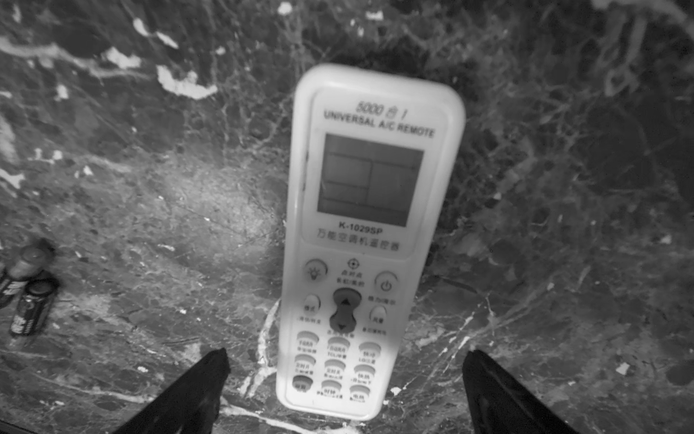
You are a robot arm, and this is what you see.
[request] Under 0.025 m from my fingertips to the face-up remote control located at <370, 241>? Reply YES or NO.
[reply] NO
